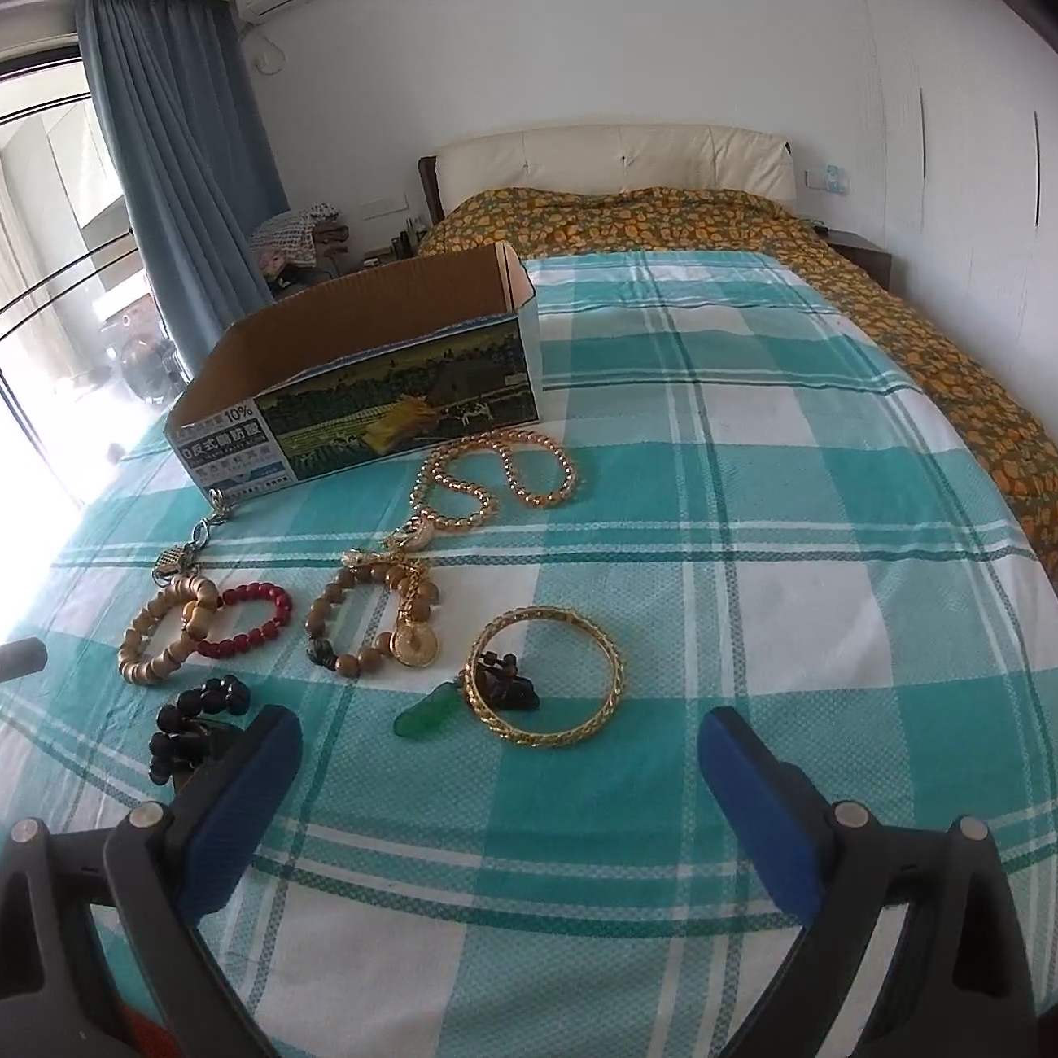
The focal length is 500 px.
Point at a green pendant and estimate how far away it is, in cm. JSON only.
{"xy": [425, 712], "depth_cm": 20.9}
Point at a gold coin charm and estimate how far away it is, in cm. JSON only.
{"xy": [414, 644], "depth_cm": 22.9}
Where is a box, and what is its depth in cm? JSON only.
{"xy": [376, 382], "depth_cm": 30.7}
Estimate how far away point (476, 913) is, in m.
0.15
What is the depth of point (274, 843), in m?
0.18
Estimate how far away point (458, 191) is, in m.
1.83
